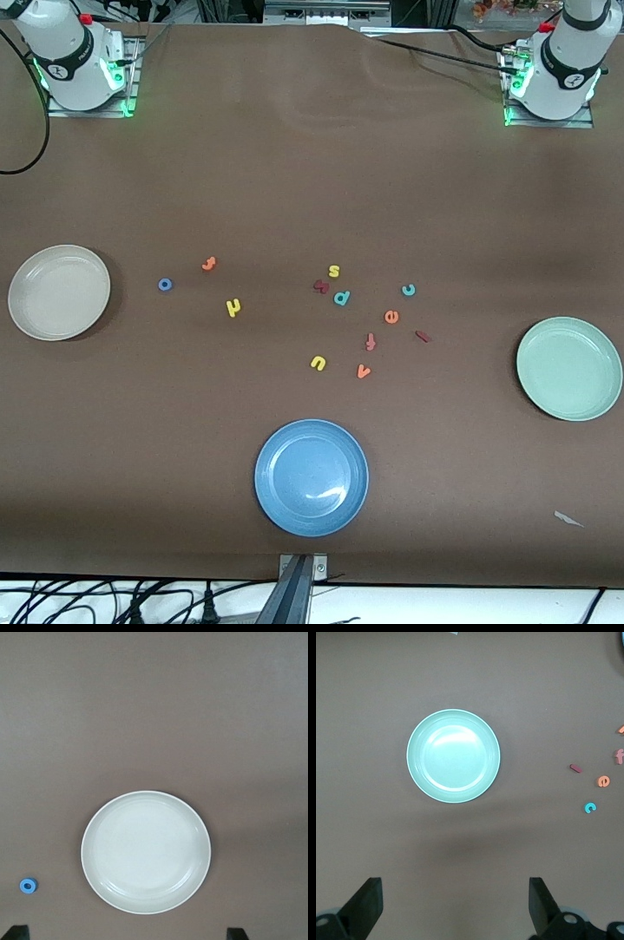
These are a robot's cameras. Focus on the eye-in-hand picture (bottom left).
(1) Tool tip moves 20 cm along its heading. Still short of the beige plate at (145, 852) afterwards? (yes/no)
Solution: yes
